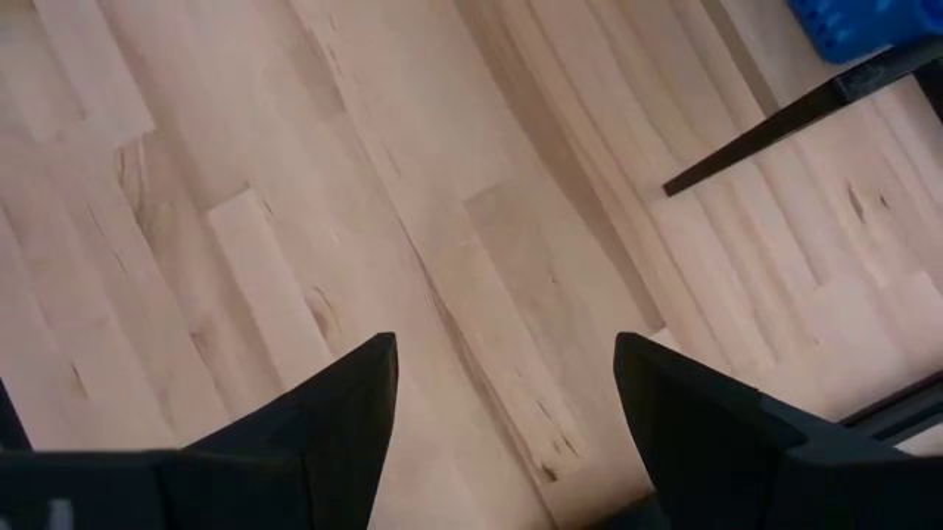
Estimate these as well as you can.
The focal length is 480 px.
From the wrist camera, does the blue basket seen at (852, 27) show up left or right of the gripper?
right
How far does the hand need to go straight ahead to be even with the blue basket?
118 mm
